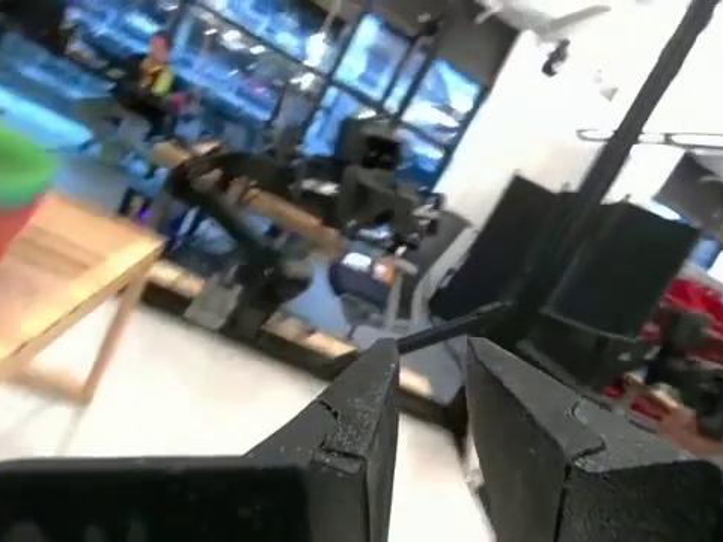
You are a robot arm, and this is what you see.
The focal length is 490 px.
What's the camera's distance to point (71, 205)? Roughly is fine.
It's about 16 inches away.
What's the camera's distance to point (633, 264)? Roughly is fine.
It's about 108 inches away.
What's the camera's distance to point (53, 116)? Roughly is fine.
It's about 152 inches away.
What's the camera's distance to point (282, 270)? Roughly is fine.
It's about 27 inches away.
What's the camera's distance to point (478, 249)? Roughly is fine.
It's about 173 inches away.
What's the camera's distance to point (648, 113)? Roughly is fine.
It's about 28 inches away.
